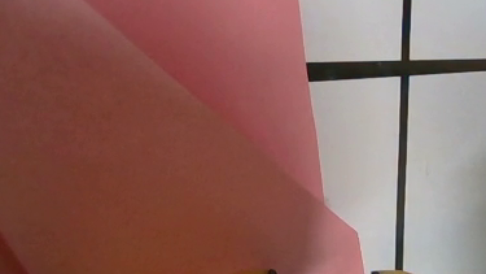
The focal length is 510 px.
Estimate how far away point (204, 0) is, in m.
0.080
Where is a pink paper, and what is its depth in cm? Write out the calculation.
Pixel: (127, 199)
Edges: (20, 259), (175, 83)
Size in the image = √((175 - 20)² + (259 - 83)²) = 235 px
Actual size ≈ 3.1 cm
Depth = focal length × actual size / size in the image = 510 × 3.1 / 235 = 6.7 cm
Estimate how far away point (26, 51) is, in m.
0.062
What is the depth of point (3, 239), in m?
0.063
